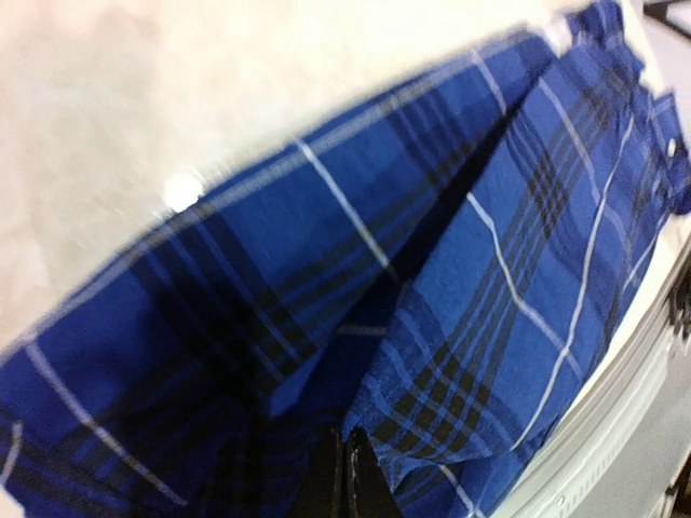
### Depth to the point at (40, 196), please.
0.116 metres

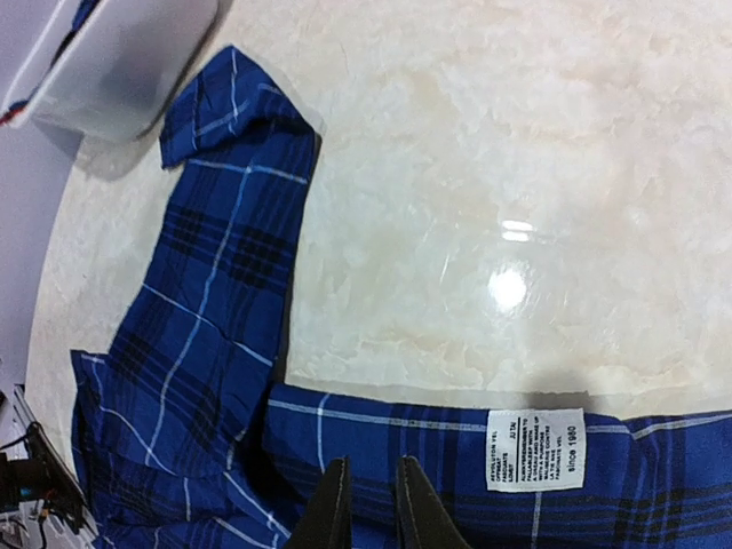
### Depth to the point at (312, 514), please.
0.066 metres

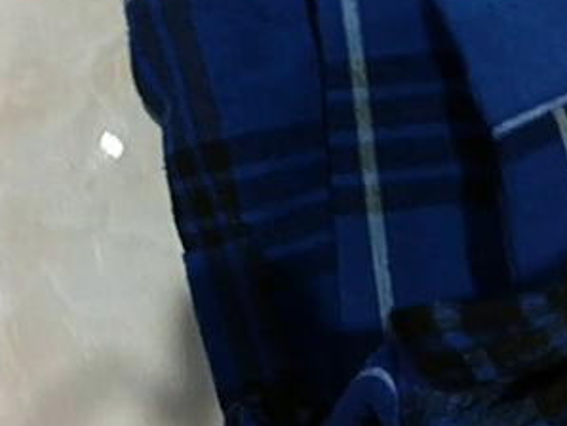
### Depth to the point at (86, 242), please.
0.172 metres

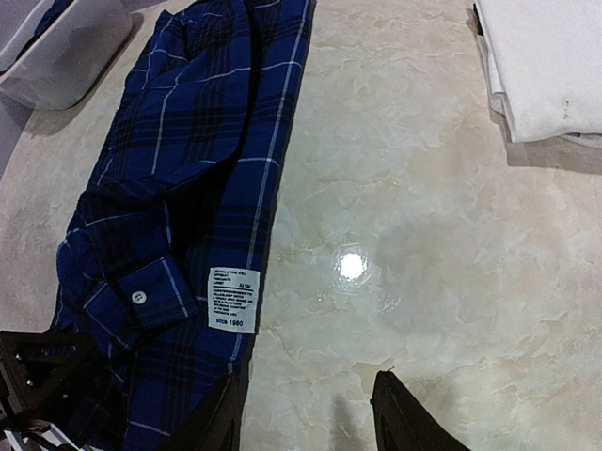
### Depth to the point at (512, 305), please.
0.203 metres

